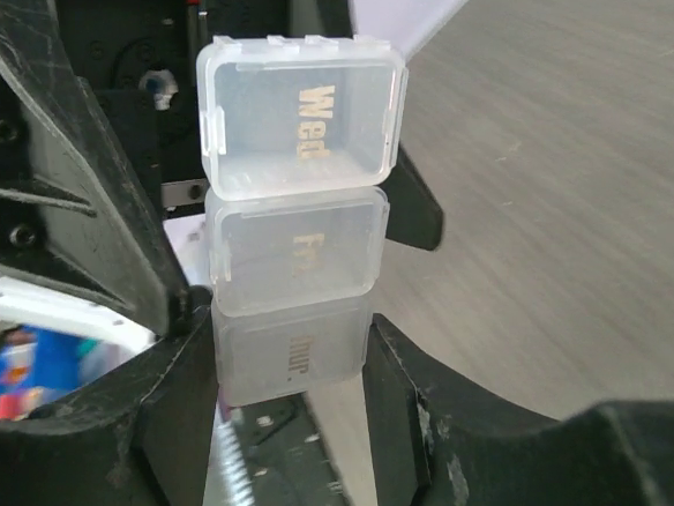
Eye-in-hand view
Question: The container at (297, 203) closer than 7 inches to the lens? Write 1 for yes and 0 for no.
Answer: 1

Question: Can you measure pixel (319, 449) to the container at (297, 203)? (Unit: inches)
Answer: 17.7 inches.

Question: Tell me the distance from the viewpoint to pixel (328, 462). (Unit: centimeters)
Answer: 48.8 centimeters.

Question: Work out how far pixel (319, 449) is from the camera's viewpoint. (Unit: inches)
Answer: 19.6 inches.

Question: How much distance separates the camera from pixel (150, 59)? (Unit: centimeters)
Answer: 17.1 centimeters.

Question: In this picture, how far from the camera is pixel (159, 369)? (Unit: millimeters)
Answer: 93 millimeters.

